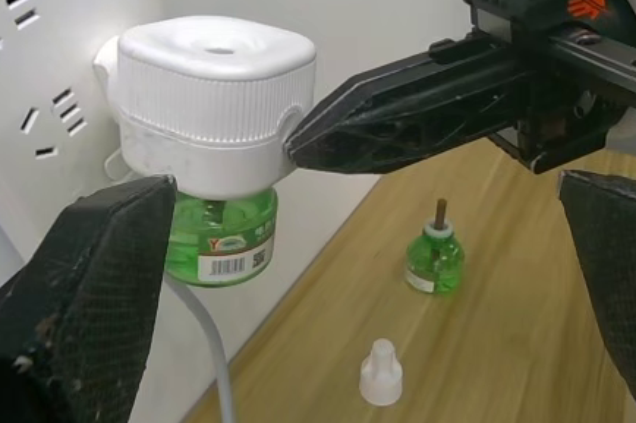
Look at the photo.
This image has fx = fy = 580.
Prompt: Is the small white cap seen at (380, 373)'s width bigger than 1 centimeter?
Response: Yes.

Prompt: Guess how far the small white cap seen at (380, 373) is from the lens. Round it.
Response: Approximately 35 centimeters.

